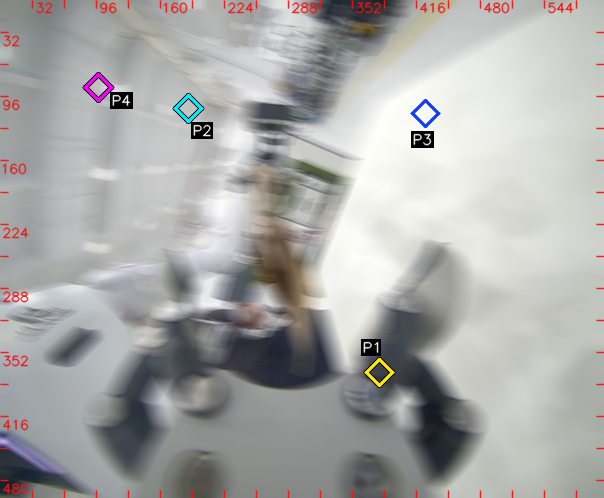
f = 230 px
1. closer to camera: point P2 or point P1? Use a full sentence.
Between point P2 and point P1, the one closer to the camera is point P1.
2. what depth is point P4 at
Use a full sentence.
The camera sees point P4 at a depth of 3.55 meters.
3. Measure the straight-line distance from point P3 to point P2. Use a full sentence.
The direct distance between point P3 and point P2 works out to 7.00 meters.
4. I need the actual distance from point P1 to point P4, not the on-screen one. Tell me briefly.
Straight-line distance, point P1 to point P4: 5.54 meters.
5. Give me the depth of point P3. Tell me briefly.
Point P3 lies at roughly 0.41 meters from the camera.
